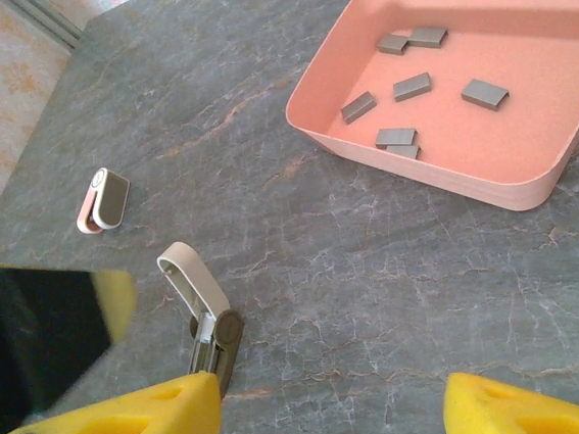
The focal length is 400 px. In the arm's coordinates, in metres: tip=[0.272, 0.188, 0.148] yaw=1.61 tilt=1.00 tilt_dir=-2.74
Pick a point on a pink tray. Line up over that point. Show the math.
Pink tray: at (552, 51)
Where the gripper would land: (463, 413)
Error right in the picture ≈ 0.085 m
Error up in the picture ≈ 0.201 m
Picture right, in the arm's axes = (cos(yaw), sin(yaw)) = (cos(1.61), sin(1.61)) = (-0.039, 0.999)
Picture up, in the arm's axes = (-sin(yaw), cos(yaw)) = (-0.999, -0.039)
Move = error right * picture right + error up * picture up = 0.085 * (-0.039, 0.999) + 0.201 * (-0.999, -0.039) = (-0.204, 0.077) m
Target = tip + move = (0.272, 0.188) + (-0.204, 0.077) = (0.068, 0.265) m
Length of the move = sqrt((-0.204)^2 + 0.077^2) = 0.218 m
Lined up before the move (within 0.02 m)? 0.218 >= 0.02, so no
